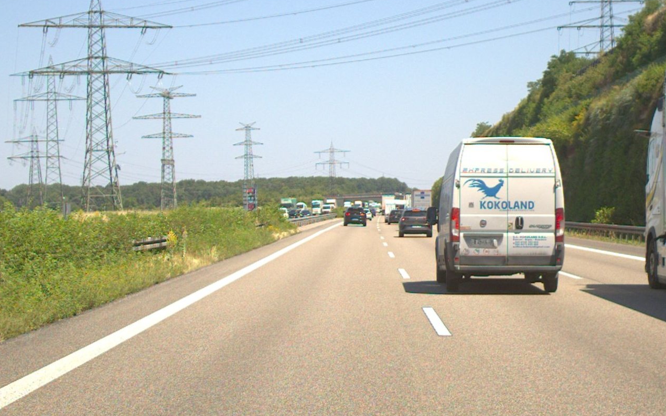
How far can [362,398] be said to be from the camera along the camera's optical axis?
14.2 metres

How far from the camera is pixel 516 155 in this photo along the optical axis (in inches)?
1186

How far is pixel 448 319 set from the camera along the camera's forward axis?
78.7 ft

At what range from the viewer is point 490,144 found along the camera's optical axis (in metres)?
30.1

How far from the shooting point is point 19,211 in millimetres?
29631

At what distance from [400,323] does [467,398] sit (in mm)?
9447

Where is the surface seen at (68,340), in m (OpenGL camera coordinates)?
(-2.98, -1.49, -20.29)

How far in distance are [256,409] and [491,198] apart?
55.5 ft

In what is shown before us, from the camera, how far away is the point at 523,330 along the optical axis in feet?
72.7

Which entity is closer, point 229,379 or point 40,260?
point 229,379

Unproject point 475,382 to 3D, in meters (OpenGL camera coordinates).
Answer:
(1.24, -1.52, -15.68)

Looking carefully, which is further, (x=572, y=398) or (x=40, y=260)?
(x=40, y=260)

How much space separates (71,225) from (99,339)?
12.3 m

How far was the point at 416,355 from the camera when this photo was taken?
728 inches

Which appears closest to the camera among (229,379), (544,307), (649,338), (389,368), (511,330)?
(229,379)

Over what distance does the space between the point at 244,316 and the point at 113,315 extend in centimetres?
179

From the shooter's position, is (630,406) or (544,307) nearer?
(630,406)

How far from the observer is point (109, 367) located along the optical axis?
17.0 meters

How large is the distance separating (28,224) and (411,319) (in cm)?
799

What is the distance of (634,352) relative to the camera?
19.0 metres

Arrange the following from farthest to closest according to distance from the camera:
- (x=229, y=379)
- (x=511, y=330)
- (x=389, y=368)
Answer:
(x=511, y=330) > (x=389, y=368) > (x=229, y=379)

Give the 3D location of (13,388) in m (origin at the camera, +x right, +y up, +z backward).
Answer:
(-2.65, -1.49, -14.92)

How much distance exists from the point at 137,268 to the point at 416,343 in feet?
49.7
